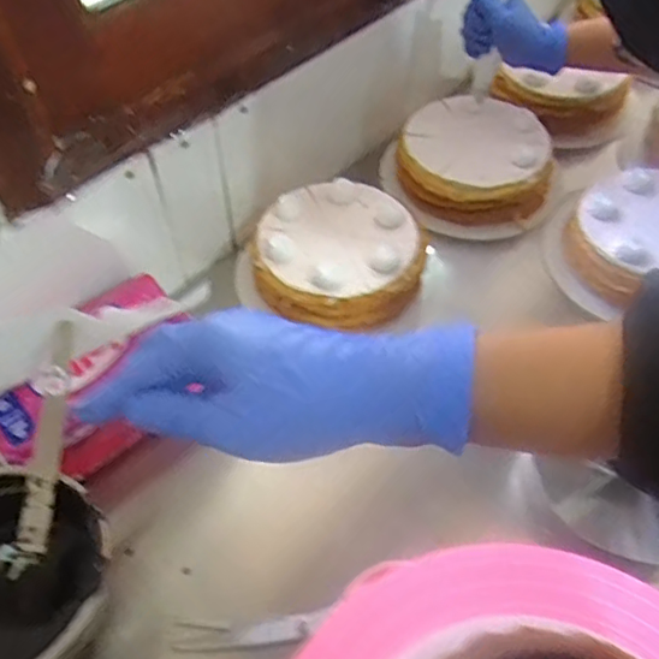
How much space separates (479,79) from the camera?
79.1cm

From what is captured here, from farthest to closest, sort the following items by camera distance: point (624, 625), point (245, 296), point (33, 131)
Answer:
point (245, 296)
point (33, 131)
point (624, 625)

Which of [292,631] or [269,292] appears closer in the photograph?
[292,631]

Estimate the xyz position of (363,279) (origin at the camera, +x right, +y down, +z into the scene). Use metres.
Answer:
(0.033, -0.047, 0.650)

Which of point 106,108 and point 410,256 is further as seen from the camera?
point 410,256

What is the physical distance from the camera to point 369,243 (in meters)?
0.68

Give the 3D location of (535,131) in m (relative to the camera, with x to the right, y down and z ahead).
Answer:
(0.230, -0.220, 0.761)

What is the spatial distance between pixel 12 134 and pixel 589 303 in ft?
1.78

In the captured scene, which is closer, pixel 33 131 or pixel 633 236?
pixel 33 131

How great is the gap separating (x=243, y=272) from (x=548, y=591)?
43.5cm

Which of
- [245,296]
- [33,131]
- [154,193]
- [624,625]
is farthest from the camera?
[245,296]

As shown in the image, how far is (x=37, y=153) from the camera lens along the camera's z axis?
1.708 feet

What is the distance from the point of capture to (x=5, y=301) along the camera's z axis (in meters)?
0.58

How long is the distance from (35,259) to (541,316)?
49.3 centimetres

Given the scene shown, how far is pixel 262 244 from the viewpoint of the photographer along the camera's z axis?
67.3 centimetres

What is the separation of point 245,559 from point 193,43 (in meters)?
0.44

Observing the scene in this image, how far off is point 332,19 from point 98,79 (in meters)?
0.26

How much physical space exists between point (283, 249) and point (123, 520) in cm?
28.5

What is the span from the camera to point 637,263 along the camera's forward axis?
25.63 inches

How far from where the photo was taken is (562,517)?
1.707ft

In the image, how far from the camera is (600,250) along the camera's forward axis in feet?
2.18

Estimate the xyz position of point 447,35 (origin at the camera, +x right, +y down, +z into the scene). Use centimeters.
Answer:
(14.0, -34.8, 81.0)

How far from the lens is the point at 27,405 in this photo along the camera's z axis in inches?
21.28
